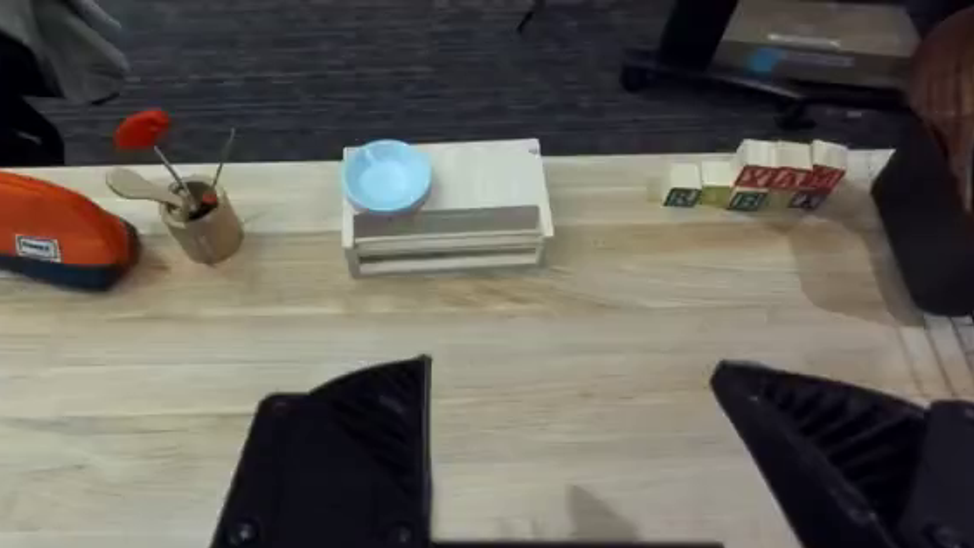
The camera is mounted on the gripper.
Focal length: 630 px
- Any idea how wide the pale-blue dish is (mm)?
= 77
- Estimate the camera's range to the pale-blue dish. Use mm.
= 566
